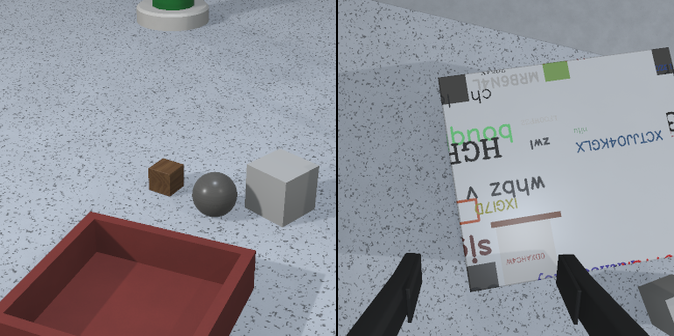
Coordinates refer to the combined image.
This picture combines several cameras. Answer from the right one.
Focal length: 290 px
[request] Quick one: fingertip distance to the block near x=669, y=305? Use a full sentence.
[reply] The straight-line distance between the gripper tips and the block near x=669, y=305 is 163mm.
